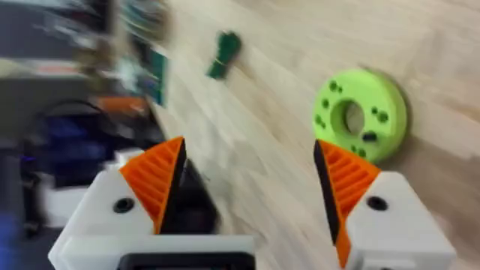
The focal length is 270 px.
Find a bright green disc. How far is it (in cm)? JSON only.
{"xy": [361, 86], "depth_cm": 23.6}
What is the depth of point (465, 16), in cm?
18.7
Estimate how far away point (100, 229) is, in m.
0.131
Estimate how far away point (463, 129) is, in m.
0.194
